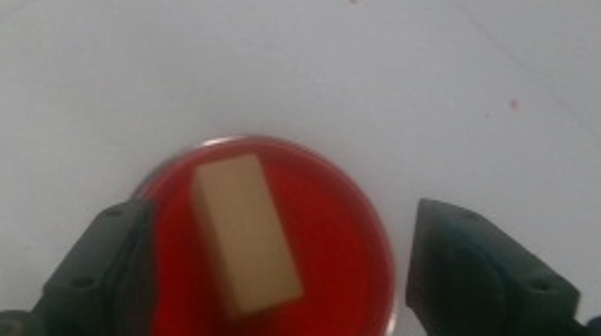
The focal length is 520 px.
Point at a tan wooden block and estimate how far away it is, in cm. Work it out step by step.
Position in the image: (244, 232)
Endpoints: (219, 161), (268, 308)
Span in pixels = √((268 - 219)² + (308 - 161)²) = 155 px
Physical span ≈ 3.5 cm
Distance = focal length · physical span / span in pixels = 520 · 3.5 / 155 = 11.7 cm
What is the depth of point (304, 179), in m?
0.149
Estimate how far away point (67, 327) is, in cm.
7.3
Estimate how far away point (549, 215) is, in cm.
18.0
